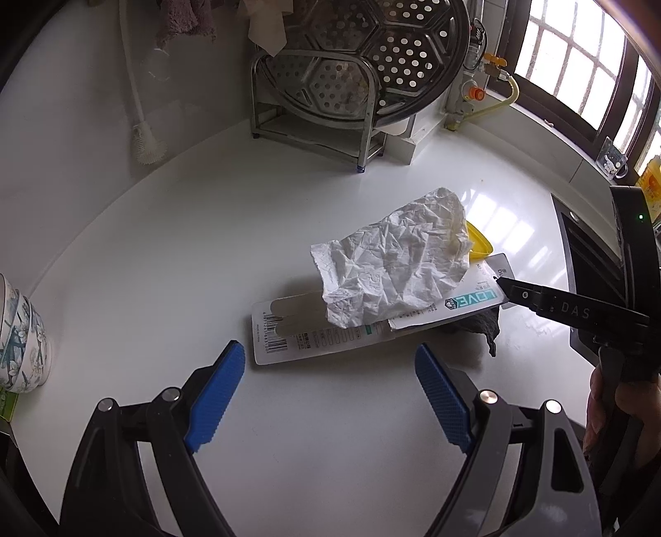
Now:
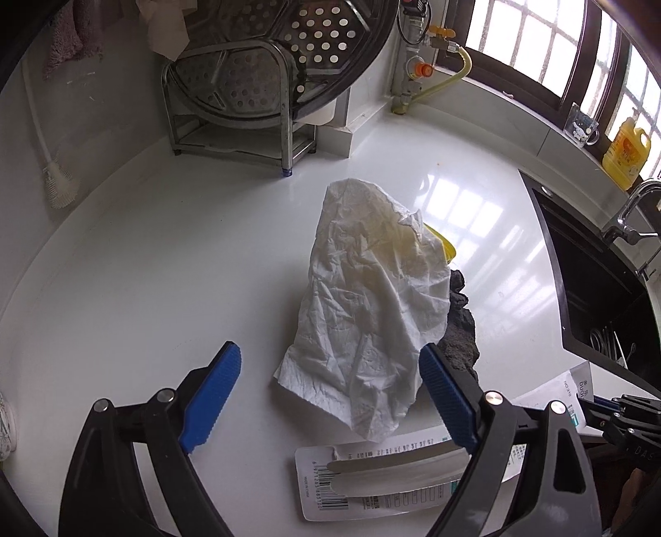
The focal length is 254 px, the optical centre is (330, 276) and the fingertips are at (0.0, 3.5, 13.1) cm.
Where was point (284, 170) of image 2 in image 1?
[359, 167]
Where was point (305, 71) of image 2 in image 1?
[386, 89]
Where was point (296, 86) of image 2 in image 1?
[378, 100]
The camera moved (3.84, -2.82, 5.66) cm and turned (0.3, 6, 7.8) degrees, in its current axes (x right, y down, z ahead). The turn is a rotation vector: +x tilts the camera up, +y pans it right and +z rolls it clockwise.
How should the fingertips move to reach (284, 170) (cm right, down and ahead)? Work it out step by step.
Same point in image 1: (359, 167)
Lens distortion: too large to triangulate
Depth ~ 28.0 cm
Right of the camera ~ -5.4 cm
Down from the camera ~ -12.6 cm
Offset = (right, down, depth) - fingertips = (-5.4, -12.6, 28.0) - (0.0, 3.5, 13.1) = (-5.4, -16.1, 14.9) cm
Between the fingers? no
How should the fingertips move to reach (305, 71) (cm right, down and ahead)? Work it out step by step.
Same point in image 1: (386, 89)
Lens distortion: too large to triangulate
Depth ~ 19.3 cm
Right of the camera ~ -2.5 cm
Down from the camera ~ -20.7 cm
Offset = (right, down, depth) - fingertips = (-2.5, -20.7, 19.3) - (0.0, 3.5, 13.1) = (-2.5, -24.2, 6.2) cm
Between the fingers? no
